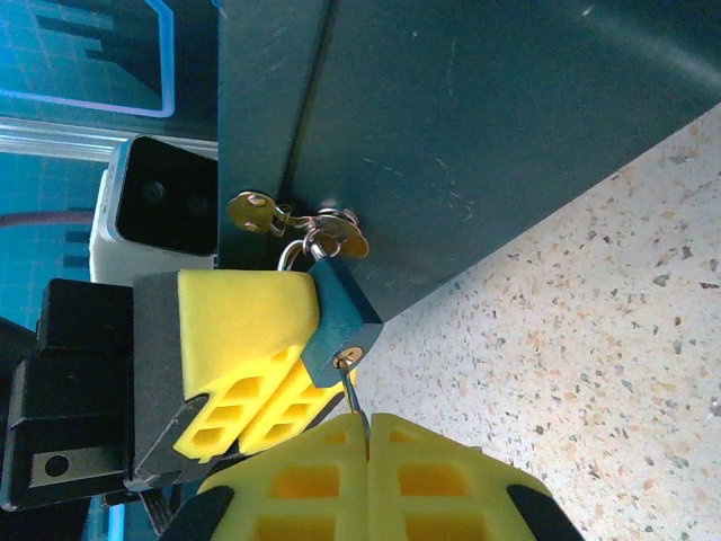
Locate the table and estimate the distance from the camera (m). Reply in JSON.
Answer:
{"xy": [586, 338], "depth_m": 0.144}

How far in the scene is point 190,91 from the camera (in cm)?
69.2

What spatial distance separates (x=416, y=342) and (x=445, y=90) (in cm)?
18.6

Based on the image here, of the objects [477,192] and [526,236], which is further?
[526,236]

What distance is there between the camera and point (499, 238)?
124mm

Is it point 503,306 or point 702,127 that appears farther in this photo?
point 503,306

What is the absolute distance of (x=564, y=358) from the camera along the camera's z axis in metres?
0.151

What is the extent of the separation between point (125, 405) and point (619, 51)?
0.518ft

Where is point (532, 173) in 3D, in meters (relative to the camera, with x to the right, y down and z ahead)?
(0.037, -0.022, 0.096)

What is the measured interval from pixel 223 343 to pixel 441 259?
0.070 m

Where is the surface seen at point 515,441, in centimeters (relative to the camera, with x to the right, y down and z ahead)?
(6.1, 6.6, 17.3)

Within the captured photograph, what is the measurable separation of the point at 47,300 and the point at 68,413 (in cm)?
3.6

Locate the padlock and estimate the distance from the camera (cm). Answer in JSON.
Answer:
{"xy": [341, 315], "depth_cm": 10.6}

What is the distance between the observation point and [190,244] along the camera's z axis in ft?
0.589

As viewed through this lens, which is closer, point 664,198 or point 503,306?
point 664,198

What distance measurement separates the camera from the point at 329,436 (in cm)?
8.1

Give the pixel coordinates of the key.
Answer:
(354, 389)

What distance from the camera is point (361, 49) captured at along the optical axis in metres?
0.068

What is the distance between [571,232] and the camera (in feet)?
0.490

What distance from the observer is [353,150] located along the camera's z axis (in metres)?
0.091
